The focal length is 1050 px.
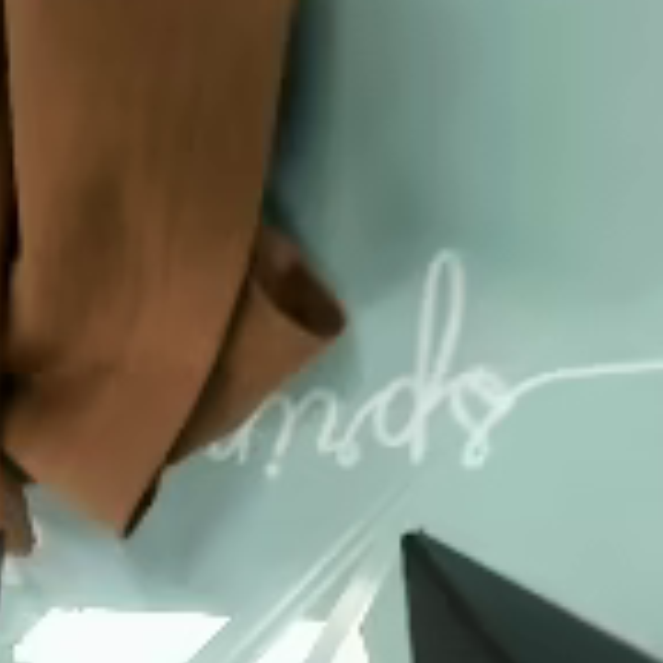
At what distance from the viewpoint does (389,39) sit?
0.207 metres

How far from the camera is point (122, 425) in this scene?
0.767 ft

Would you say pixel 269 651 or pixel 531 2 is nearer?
pixel 531 2

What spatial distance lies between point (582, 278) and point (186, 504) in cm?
11.6

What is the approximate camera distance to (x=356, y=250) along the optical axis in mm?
224

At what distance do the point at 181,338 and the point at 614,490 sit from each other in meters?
0.093

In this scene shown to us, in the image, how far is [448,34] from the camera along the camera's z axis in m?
0.202

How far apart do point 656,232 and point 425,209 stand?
0.043 meters

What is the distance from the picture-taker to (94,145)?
0.210 meters

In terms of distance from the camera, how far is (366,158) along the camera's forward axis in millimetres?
217

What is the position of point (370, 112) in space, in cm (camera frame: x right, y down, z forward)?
(0.8, -4.3, 21.3)

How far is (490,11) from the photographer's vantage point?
0.198 meters

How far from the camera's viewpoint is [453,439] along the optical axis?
0.228m

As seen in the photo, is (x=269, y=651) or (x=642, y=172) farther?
(x=269, y=651)

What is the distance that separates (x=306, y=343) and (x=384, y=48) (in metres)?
0.061

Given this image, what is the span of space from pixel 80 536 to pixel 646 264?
167 millimetres

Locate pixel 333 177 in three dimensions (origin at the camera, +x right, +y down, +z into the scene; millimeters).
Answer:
(0, -32, 221)

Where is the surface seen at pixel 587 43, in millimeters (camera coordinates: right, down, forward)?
(44, -50, 193)

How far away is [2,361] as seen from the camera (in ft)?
0.803

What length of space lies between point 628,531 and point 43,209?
0.444 ft
